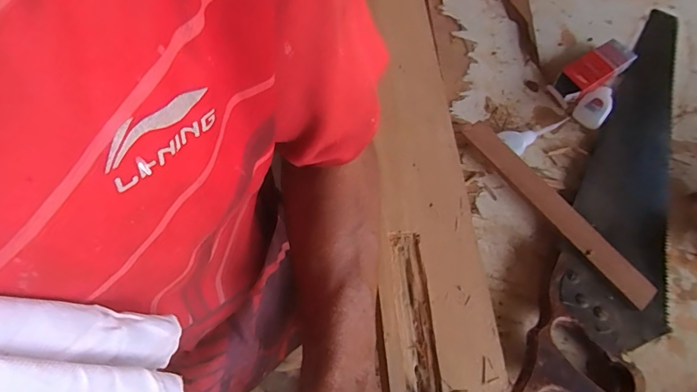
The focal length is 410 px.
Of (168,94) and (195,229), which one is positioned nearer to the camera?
(168,94)

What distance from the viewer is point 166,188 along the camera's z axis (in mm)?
181

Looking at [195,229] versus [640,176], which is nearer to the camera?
[195,229]

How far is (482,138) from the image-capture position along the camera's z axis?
466 millimetres

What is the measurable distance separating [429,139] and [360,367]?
0.833 ft

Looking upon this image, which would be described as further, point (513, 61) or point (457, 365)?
point (513, 61)

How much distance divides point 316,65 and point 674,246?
0.448 metres

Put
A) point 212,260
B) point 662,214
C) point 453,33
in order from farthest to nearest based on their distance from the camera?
point 453,33 > point 662,214 > point 212,260

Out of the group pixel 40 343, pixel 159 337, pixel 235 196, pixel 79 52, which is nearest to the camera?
pixel 79 52

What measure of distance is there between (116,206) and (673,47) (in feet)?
2.309

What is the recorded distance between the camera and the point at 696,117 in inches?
20.63

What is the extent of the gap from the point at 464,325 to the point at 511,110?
0.288m

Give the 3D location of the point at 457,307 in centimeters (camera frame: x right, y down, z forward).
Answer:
(9.8, 10.1, 37.2)

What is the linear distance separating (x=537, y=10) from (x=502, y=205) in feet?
1.030

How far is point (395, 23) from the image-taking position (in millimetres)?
493

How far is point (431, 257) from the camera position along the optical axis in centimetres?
38.9

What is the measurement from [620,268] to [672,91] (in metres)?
0.286

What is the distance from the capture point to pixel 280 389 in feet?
3.839

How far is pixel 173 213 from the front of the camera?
0.198m

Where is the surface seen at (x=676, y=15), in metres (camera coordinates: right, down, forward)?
(0.468, -0.256, 0.588)

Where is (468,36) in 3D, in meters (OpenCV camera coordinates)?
(0.164, -0.219, 0.566)

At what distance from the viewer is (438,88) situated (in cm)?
46.9

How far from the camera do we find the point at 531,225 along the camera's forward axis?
1.473 feet
